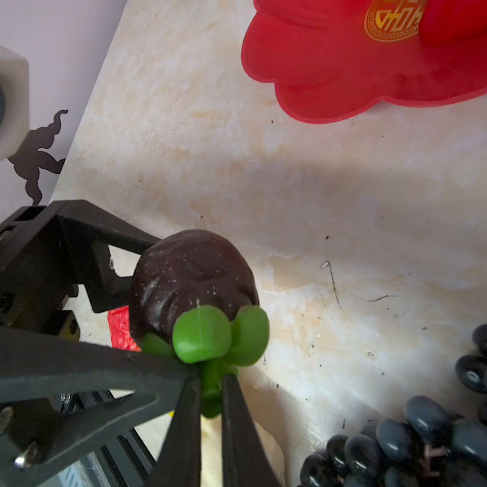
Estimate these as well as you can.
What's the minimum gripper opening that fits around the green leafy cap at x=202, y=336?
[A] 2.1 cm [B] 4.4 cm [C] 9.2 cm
[A]
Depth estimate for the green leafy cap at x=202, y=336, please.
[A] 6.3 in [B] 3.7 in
[B]
